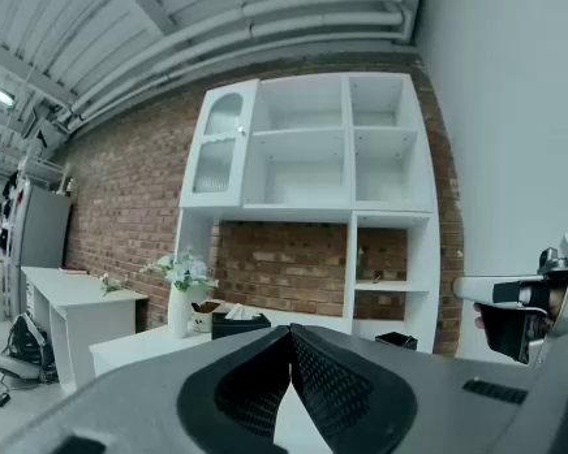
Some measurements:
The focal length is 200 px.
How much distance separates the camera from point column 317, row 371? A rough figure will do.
8 centimeters

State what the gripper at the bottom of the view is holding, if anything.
Nothing

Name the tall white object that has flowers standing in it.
It is a vase.

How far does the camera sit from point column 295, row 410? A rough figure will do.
33 centimeters

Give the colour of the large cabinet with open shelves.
White

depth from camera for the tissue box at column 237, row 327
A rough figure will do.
57 centimeters

